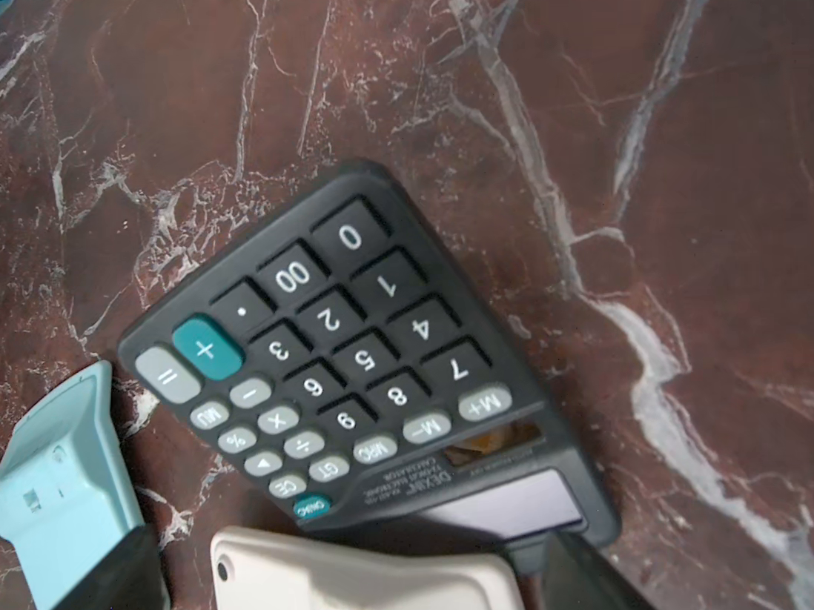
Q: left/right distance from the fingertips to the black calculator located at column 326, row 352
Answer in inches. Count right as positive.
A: -0.3
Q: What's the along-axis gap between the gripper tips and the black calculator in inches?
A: 2.8
